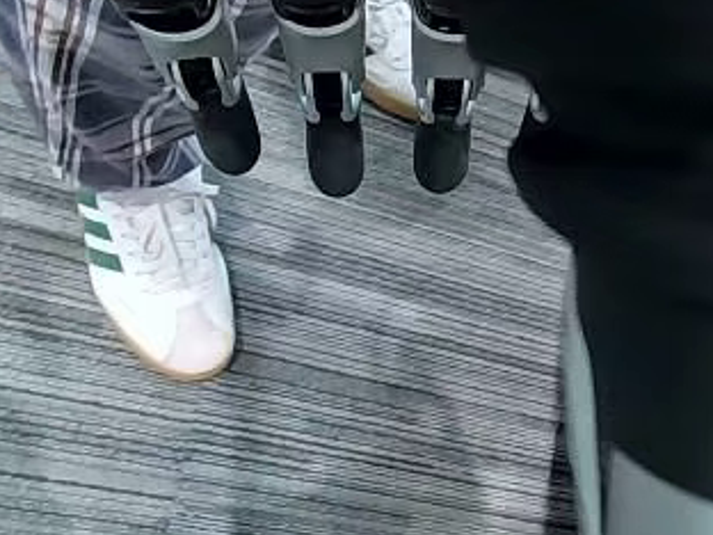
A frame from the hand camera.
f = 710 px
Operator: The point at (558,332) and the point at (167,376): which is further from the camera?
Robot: point at (558,332)
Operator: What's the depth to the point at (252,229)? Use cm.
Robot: 65.8
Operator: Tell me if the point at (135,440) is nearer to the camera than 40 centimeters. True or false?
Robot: False.
